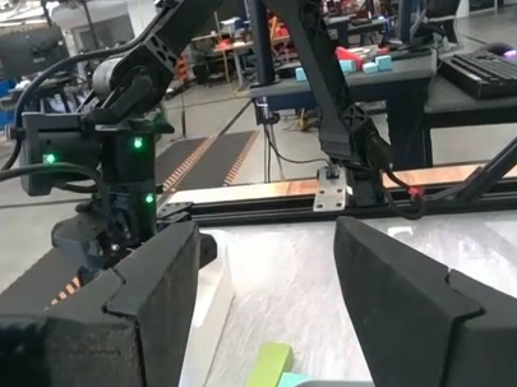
Horizontal alignment with the yellow-green block at column 273, row 360 requires moving which way, left or right?
(A) right
(B) left
-> (A)
camera image wise should i go up or down to be aiming at the yellow-green block at column 273, row 360
(A) down
(B) up
-> (A)
How far forward is the yellow-green block at column 273, row 360, measured from the fingertips along where the gripper points?
(A) 43.5 cm
(B) 86.7 cm
(C) 21.8 cm
(D) 10.9 cm
-> (C)
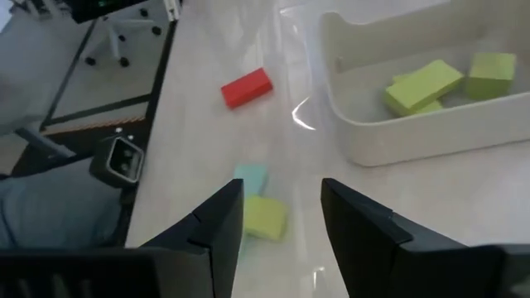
Horizontal alignment with the small teal block at column 249, row 172 requires moving which way, left or right?
(A) left
(B) right
-> (A)
camera image wise should i go up or down to be aiming at the yellow-green block at column 266, row 210
(A) down
(B) up
-> (A)
How far forward is the red block at column 251, row 86, measured from the fingertips along where the gripper points?
(A) 4.9 cm
(B) 23.6 cm
(C) 10.8 cm
(D) 2.2 cm
-> (B)
